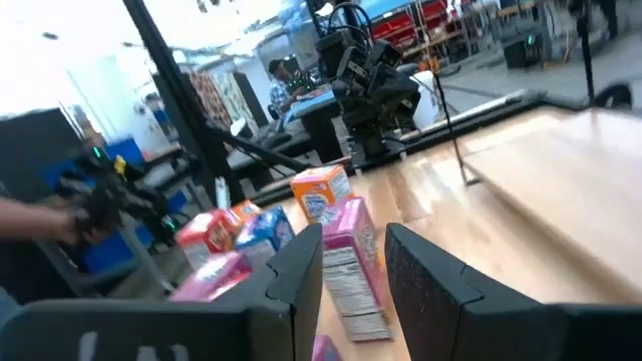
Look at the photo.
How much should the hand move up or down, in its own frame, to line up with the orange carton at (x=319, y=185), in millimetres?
99 down
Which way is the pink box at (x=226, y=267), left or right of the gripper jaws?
left
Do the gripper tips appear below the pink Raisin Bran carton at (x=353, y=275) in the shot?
no
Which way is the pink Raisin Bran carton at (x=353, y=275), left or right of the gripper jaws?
right
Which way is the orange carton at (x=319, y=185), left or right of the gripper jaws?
left
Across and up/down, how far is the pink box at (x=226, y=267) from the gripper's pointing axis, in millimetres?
104 left / 132 down
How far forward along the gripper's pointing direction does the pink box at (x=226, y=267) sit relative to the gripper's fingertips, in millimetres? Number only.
169
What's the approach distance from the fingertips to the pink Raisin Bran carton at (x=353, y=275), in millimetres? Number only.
135
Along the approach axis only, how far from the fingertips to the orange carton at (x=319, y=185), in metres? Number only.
0.305
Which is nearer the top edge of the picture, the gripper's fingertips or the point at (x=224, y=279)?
the gripper's fingertips
